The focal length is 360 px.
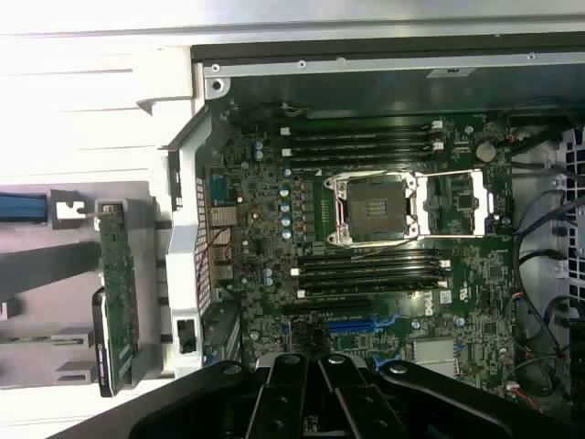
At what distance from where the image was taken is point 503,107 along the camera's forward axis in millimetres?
347

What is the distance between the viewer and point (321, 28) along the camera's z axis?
0.37 metres

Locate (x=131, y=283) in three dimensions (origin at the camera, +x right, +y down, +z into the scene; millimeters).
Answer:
(-154, 58, 343)

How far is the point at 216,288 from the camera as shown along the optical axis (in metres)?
0.33

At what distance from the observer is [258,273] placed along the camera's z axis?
14.15 inches

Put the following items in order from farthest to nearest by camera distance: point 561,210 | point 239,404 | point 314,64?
1. point 561,210
2. point 314,64
3. point 239,404

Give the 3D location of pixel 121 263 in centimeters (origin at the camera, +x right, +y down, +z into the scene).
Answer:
(-15.3, 3.6, 32.0)

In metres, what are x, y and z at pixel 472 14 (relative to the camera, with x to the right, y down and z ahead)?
(0.187, -0.217, 0.368)

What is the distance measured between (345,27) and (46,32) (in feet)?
1.00

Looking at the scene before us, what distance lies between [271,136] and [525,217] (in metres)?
0.27

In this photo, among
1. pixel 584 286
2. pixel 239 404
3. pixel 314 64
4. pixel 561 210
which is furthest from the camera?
pixel 584 286

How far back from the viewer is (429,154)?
0.36 meters

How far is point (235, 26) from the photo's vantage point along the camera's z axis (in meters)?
0.37

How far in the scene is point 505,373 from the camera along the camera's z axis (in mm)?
373

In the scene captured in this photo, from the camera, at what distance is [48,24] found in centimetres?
36.2

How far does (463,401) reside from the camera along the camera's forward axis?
0.09 meters

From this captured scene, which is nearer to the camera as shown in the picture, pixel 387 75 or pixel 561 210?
pixel 387 75

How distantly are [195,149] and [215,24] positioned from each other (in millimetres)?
215

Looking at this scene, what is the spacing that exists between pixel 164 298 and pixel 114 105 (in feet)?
0.67

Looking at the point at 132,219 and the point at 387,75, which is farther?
the point at 132,219

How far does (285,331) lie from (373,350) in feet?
0.30

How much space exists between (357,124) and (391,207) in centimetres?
8.8

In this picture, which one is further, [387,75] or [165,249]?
[165,249]
